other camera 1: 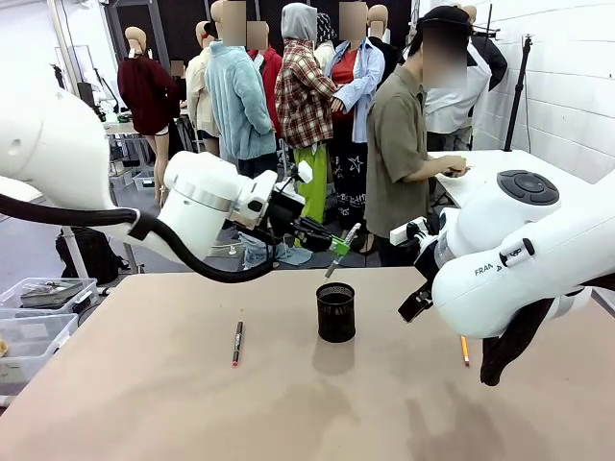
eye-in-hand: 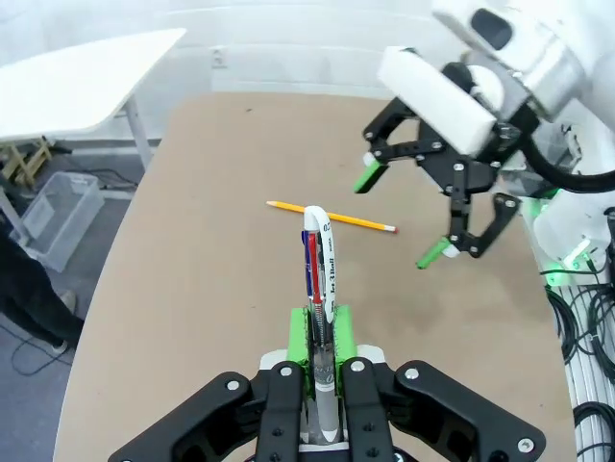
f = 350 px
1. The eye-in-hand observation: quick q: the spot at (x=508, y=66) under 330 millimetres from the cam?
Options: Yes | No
Yes
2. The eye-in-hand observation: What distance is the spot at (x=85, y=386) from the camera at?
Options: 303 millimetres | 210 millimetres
303 millimetres
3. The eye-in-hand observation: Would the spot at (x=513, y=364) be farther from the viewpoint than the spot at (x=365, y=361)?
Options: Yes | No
Yes
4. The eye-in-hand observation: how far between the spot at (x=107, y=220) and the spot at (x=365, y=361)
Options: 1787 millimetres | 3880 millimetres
1787 millimetres
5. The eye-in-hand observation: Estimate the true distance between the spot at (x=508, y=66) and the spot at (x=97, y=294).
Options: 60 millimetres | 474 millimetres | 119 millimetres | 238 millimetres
474 millimetres
